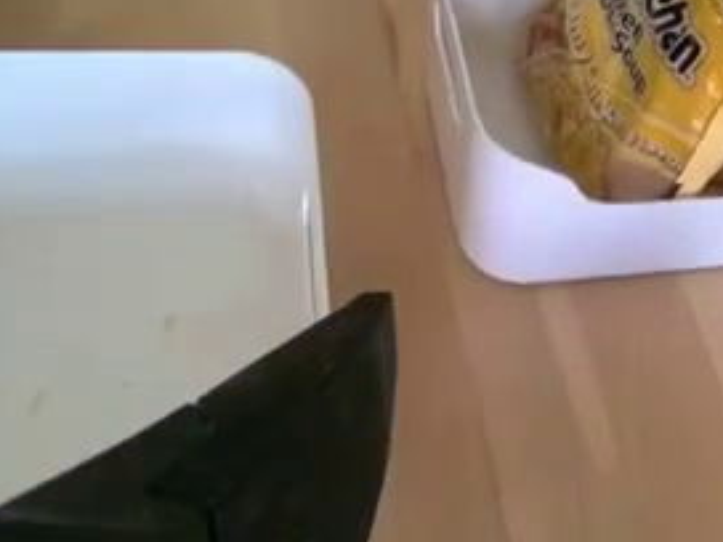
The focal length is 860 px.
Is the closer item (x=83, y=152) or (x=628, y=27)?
(x=628, y=27)

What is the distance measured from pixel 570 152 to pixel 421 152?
63 millimetres

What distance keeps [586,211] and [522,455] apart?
0.278ft

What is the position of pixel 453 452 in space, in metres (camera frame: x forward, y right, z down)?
(0.293, 0.031, 0.060)

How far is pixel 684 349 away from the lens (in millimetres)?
316

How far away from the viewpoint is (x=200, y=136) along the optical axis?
313 mm

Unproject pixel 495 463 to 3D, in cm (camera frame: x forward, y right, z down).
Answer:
(29.1, 4.5, 6.4)

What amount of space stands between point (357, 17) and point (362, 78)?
0.039 m

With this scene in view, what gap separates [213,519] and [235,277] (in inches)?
10.25

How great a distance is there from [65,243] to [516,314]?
0.532 ft

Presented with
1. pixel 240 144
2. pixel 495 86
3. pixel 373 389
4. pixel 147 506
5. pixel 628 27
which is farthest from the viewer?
pixel 495 86

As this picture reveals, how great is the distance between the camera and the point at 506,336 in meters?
0.317

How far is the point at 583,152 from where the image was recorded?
12.71 inches

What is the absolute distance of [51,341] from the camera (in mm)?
307

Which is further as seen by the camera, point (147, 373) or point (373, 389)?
point (147, 373)

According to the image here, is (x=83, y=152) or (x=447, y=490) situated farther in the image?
(x=83, y=152)

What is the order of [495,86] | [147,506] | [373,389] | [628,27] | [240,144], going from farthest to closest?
[495,86], [240,144], [628,27], [373,389], [147,506]

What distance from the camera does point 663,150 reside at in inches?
10.92

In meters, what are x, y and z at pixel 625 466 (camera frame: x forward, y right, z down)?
(0.291, 0.090, 0.067)

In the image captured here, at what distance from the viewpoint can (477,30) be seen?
0.373m

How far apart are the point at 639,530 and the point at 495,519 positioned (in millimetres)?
47

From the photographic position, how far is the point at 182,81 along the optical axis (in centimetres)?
28.9

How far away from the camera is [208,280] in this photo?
321 millimetres
